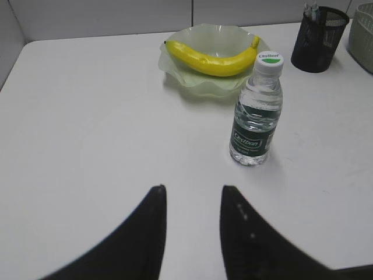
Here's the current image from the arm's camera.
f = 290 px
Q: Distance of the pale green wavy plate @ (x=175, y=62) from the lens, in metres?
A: 0.570m.
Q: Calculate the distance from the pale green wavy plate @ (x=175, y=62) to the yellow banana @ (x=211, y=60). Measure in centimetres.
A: 7.3cm.
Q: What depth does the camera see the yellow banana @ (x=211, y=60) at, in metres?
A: 0.551m.
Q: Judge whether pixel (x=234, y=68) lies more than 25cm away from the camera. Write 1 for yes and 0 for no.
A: 1
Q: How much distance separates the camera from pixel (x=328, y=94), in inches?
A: 21.0in.
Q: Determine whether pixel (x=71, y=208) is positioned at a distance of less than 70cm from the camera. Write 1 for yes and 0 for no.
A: 1
